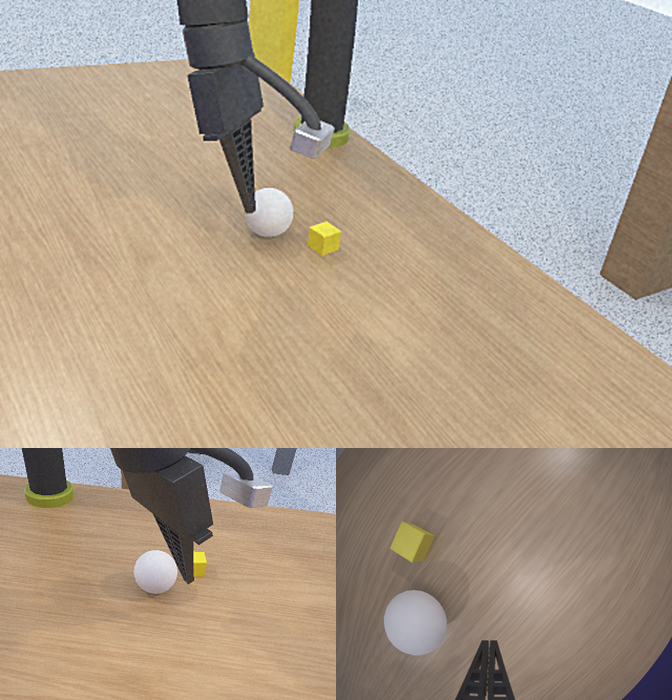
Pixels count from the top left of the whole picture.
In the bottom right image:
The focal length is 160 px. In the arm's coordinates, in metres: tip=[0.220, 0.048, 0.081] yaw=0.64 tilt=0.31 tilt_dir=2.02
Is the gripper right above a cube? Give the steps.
Cube: pixel (411, 542)
Spot straight below the gripper: (490, 609)
Error right in the picture ≈ -0.066 m
Error up in the picture ≈ 0.068 m
Picture right, in the arm's axes = (cos(yaw), sin(yaw)) = (cos(0.64), sin(0.64)) = (0.802, 0.597)
Picture up, in the arm's axes = (-sin(yaw), cos(yaw)) = (-0.597, 0.802)
Move = error right × picture right + error up × picture up = -0.066 × (0.802, 0.597) + 0.068 × (-0.597, 0.802) = (-0.094, 0.015) m
New position = tip + move = (0.220, 0.048) + (-0.094, 0.015) = (0.126, 0.063) m
Length of the move = √((-0.094)² + 0.015²) = 0.095 m
Lined up (within 0.02 m)? 0.095 ≥ 0.02, so no
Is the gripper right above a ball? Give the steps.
Ball: pixel (415, 622)
Spot straight below the gripper: (490, 609)
Error right in the picture ≈ -0.055 m
Error up in the picture ≈ 0.008 m, after correcting for the viewing angle (in raw pixels, the point is below the landing spot)
Picture right, in the arm's axes = (cos(yaw), sin(yaw)) = (cos(0.64), sin(0.64)) = (0.802, 0.597)
Picture up, in the arm's axes = (-sin(yaw), cos(yaw)) = (-0.597, 0.802)
Move = error right × picture right + error up × picture up = -0.055 × (0.802, 0.597) + 0.008 × (-0.597, 0.802) = (-0.049, -0.026) m
New position = tip + move = (0.220, 0.048) + (-0.049, -0.026) = (0.171, 0.022) m
Length of the move = √((-0.049)² + (-0.026)²) = 0.055 m
Lined up (within 0.02 m)? 0.055 ≥ 0.02, so no
